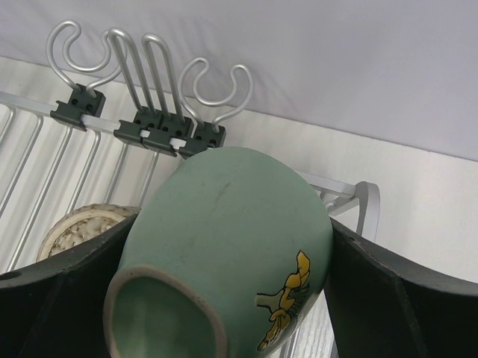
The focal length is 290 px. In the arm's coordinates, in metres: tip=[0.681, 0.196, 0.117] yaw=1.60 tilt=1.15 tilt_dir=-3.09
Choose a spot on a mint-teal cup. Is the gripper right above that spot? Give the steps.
Mint-teal cup: pixel (231, 231)
Going straight down, the gripper lands at: (231, 221)
Offset right in the picture ≈ 0.004 m
Offset up in the picture ≈ -0.011 m
Picture right, in the arm's axes = (cos(yaw), sin(yaw)) = (cos(1.60), sin(1.60)) = (-0.029, 1.000)
Picture up, in the arm's axes = (-sin(yaw), cos(yaw)) = (-1.000, -0.029)
Move = offset right × picture right + offset up × picture up = 0.004 × (-0.029, 1.000) + (-0.011) × (-1.000, -0.029) = (0.011, 0.004) m
Target = tip + move = (0.681, 0.196) + (0.011, 0.004) = (0.692, 0.200) m
Length of the move = √(0.011² + 0.004²) = 0.012 m
Lined up (within 0.02 m)? 0.012 < 0.02, so yes
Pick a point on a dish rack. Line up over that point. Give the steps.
Dish rack: pixel (360, 200)
Going straight down, the gripper lands at: (231, 221)
Offset right in the picture ≈ 0.066 m
Offset up in the picture ≈ 0.011 m
Picture right, in the arm's axes = (cos(yaw), sin(yaw)) = (cos(1.60), sin(1.60)) = (-0.029, 1.000)
Picture up, in the arm's axes = (-sin(yaw), cos(yaw)) = (-1.000, -0.029)
Move = offset right × picture right + offset up × picture up = 0.066 × (-0.029, 1.000) + 0.011 × (-1.000, -0.029) = (-0.013, 0.066) m
Target = tip + move = (0.681, 0.196) + (-0.013, 0.066) = (0.668, 0.262) m
Length of the move = √((-0.013)² + 0.066²) = 0.067 m
Lined up before moving (within 0.02 m)? 0.067 ≥ 0.02, so no
